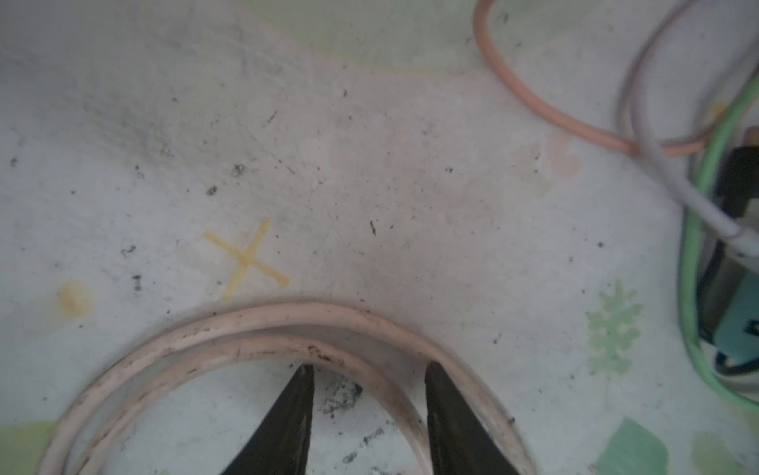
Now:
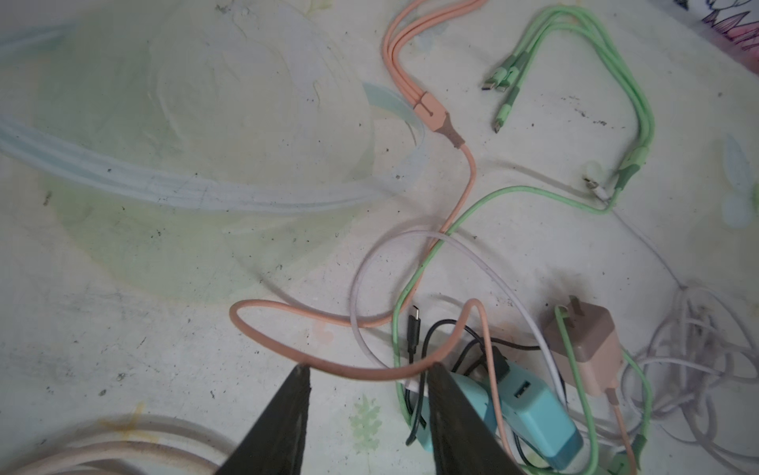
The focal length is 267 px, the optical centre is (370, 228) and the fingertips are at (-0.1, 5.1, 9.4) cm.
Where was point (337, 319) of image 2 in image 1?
[597, 131]
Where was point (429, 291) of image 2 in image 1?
out of view
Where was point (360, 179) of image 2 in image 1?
out of view
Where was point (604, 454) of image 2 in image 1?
out of view
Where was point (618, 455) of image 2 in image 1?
out of view
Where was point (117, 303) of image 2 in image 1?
[236, 43]
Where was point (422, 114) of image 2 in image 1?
out of view
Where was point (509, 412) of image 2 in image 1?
out of view
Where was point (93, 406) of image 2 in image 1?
[198, 210]
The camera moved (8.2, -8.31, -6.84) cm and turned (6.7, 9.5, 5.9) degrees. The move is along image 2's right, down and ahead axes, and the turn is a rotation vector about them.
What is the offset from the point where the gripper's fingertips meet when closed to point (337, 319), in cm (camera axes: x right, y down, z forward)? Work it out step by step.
In image 1: (597, 131)
Lens distortion: small
With the camera's turn undone = (597, 131) rotated by (-6.7, -9.5, -5.9) degrees = (516, 156)
Shift in x = 516 - 337 = 179 px
Pixels from centre = 516 - 370 = 146 px
Depth = (focal length * move right - pixels from centre * move ahead) / shift = (267 * 8.2 - 146 * (-6.84)) / 179 = (2189.4 - (-998.64)) / 179 = 3188.04 / 179 = 17.8 cm
Right of the camera ≈ -2.2 cm
Down from the camera ≈ 5.6 cm
From the fingertips = (right, down, depth) - fingertips = (-2.2, 5.6, 17.8) - (-0.1, 5.1, 9.4) = (-2.1, 0.5, 8.4) cm
Would closing now pinch that exact spot? no
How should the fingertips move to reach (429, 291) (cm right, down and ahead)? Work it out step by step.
In image 1: out of view, so can't triangulate
Estimated depth ≈ 19.3 cm
Right of the camera ≈ 4.3 cm
Down from the camera ≈ 4.2 cm
From the fingertips = (right, down, depth) - fingertips = (4.3, 4.2, 19.3) - (-0.1, 5.1, 9.4) = (4.4, -0.9, 9.9) cm
Would closing now pinch that exact spot? no
